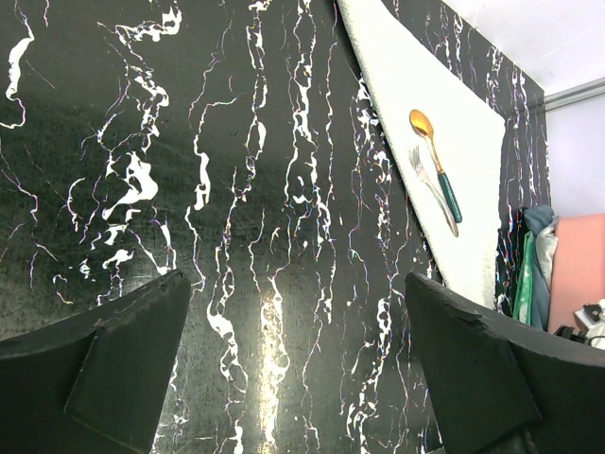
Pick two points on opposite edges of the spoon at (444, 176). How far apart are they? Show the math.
Real size: about 17.1 cm
Opposite edges: (414, 110), (461, 212)
Size in the image = sqrt((461 - 414)^2 + (212 - 110)^2) = 112 px
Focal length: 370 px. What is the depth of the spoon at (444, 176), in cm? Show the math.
Depth = focal length * real size / size in the image = 370 * 17.1 / 112 = 56.5 cm
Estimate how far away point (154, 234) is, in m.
0.301
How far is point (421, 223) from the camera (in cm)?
51.5
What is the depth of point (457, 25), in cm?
63.9
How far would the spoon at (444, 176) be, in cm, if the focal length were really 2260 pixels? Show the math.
Depth = focal length * real size / size in the image = 2260 * 17.1 / 112 = 345.1 cm
